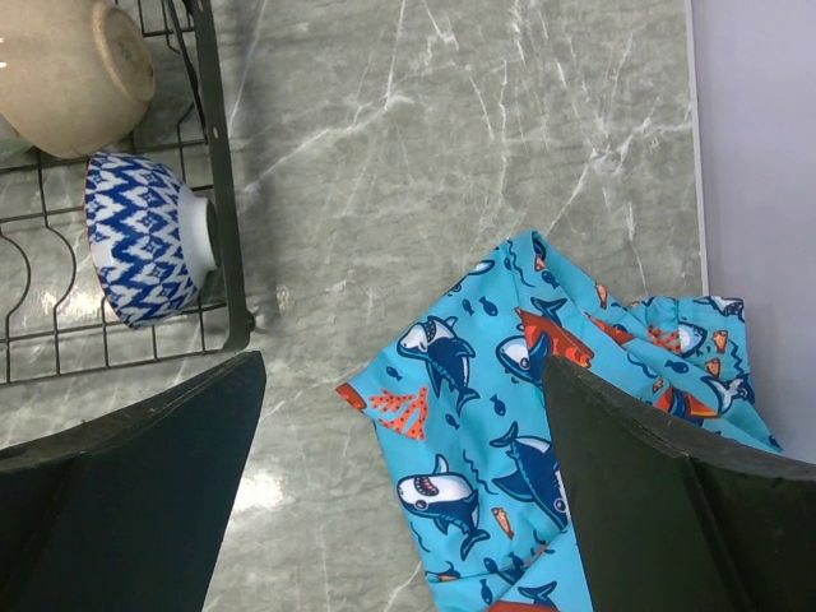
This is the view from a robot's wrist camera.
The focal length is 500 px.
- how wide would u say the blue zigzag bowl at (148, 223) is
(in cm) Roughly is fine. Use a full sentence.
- The span of the blue zigzag bowl at (148, 223) from edge to edge is 7 cm.
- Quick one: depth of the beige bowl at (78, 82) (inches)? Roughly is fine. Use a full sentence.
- The beige bowl at (78, 82) sits 12 in from the camera.
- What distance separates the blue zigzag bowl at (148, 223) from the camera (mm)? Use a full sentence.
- In camera coordinates, the blue zigzag bowl at (148, 223) has a depth of 287 mm.
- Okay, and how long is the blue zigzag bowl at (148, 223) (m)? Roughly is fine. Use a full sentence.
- In the real world, the longest dimension of the blue zigzag bowl at (148, 223) is about 0.10 m.
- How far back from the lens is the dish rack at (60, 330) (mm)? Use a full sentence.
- From where the picture was taken, the dish rack at (60, 330) is about 373 mm away.
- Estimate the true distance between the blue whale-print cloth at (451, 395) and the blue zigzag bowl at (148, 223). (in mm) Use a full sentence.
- Taking depth into account, the blue whale-print cloth at (451, 395) and the blue zigzag bowl at (148, 223) are 231 mm apart.
